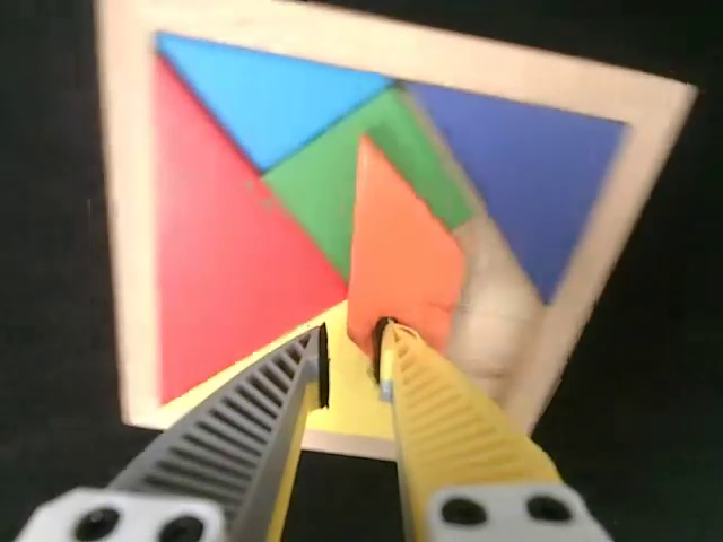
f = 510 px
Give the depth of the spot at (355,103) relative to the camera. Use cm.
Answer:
11cm
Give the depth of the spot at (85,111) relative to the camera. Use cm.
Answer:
11cm
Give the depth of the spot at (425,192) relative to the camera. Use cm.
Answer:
12cm
